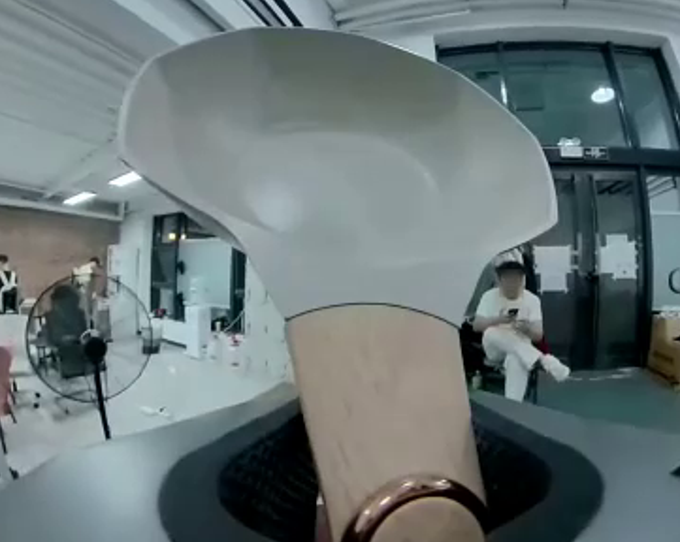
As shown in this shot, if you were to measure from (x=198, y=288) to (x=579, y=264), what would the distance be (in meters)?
6.165

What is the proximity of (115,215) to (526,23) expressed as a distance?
883.5cm

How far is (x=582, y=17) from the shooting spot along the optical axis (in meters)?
2.354

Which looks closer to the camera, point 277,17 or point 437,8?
point 277,17

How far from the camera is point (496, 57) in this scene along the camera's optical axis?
328.4cm

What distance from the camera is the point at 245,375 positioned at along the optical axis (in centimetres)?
388.7

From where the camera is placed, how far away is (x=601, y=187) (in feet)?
8.924

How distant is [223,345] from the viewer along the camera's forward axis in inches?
164.36

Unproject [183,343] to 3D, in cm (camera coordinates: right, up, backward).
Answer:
(-295.7, -137.6, -510.6)

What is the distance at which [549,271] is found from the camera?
3042 millimetres

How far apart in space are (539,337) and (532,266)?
1280mm

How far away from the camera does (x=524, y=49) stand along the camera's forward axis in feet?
10.152

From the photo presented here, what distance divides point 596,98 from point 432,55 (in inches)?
100.32

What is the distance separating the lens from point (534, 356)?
183.0 centimetres

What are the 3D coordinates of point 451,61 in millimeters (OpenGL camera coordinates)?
(1661, 3301, -3578)

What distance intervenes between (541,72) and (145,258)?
805.7 cm

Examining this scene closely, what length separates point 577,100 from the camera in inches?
111.82

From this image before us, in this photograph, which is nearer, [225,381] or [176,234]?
[225,381]

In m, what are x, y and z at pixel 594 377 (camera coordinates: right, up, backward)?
(2.995, -1.355, -2.546)

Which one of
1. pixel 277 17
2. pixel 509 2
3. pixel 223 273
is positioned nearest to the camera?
pixel 277 17

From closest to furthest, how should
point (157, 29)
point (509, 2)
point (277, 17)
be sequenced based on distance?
point (157, 29), point (277, 17), point (509, 2)

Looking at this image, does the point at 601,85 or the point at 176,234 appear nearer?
the point at 601,85

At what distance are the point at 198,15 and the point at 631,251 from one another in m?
4.983
